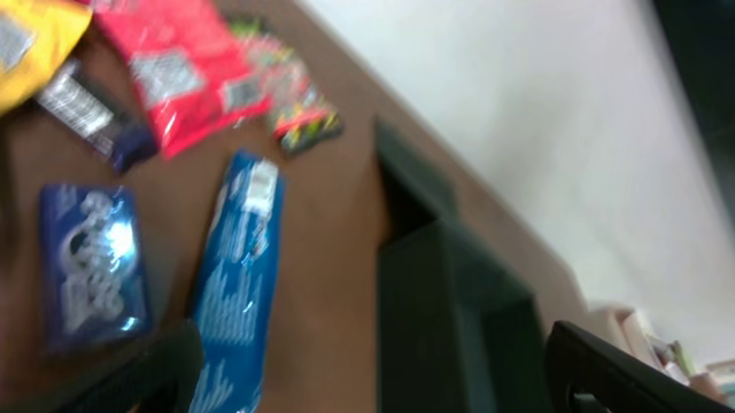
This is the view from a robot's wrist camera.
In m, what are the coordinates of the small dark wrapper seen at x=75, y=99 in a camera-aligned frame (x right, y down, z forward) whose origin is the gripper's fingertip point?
(-0.164, -0.094, 0.110)

